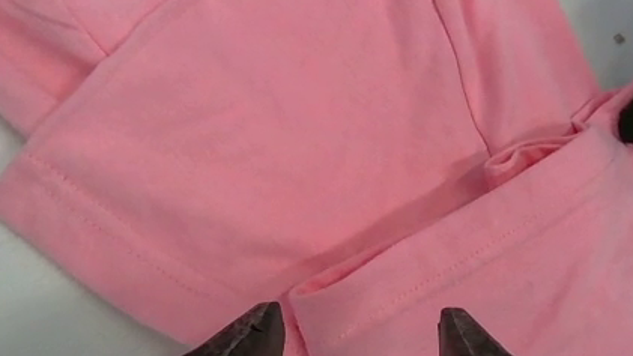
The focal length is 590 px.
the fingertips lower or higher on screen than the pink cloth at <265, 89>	lower
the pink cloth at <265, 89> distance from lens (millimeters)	204
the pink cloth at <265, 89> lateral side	left
